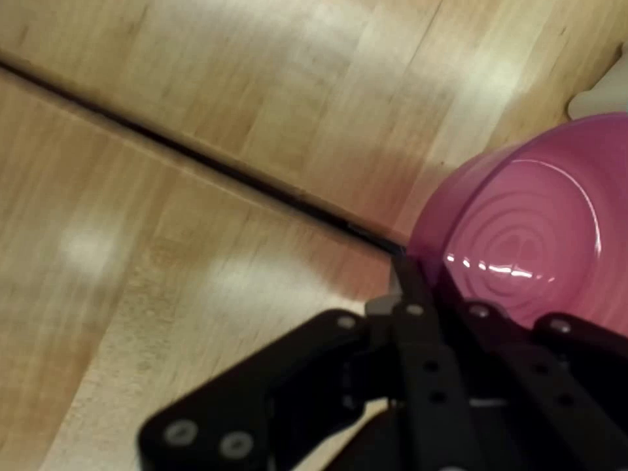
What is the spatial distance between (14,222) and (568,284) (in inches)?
9.13

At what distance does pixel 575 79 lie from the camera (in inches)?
9.32

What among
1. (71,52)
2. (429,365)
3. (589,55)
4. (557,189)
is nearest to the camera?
(429,365)

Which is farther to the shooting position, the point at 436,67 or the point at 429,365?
the point at 436,67

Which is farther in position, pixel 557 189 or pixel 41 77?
pixel 557 189

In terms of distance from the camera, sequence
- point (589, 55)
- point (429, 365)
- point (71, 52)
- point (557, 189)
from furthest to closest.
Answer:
point (589, 55) > point (557, 189) > point (71, 52) > point (429, 365)

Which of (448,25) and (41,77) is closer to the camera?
(41,77)

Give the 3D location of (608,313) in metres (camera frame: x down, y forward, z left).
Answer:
(0.035, 0.213, -0.134)

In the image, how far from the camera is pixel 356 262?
22.5 centimetres

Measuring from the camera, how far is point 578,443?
0.073 metres

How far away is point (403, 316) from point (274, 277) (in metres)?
0.100

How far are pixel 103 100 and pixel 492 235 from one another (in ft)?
0.544

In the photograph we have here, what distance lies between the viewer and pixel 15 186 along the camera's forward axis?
18.0 cm

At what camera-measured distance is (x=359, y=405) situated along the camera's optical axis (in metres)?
0.123

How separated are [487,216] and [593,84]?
0.343 feet

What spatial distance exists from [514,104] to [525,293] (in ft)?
0.301

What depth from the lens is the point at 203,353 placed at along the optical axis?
0.698 feet

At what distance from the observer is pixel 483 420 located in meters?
0.088

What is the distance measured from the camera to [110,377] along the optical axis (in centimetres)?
20.3

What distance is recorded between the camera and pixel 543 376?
92mm

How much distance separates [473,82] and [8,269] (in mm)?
210

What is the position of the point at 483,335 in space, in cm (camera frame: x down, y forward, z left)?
(2.4, 11.4, -4.1)

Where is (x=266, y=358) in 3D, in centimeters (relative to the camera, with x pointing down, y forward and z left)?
(2.7, 10.4, 1.0)
